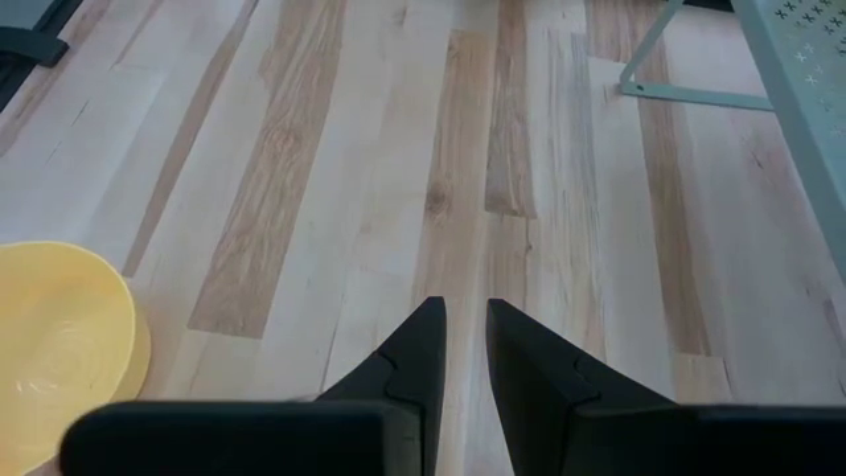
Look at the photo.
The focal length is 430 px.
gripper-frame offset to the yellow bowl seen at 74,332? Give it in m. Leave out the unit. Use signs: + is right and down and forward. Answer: (-0.224, 0.085, 0.123)
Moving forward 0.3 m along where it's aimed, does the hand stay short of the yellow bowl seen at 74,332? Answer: No
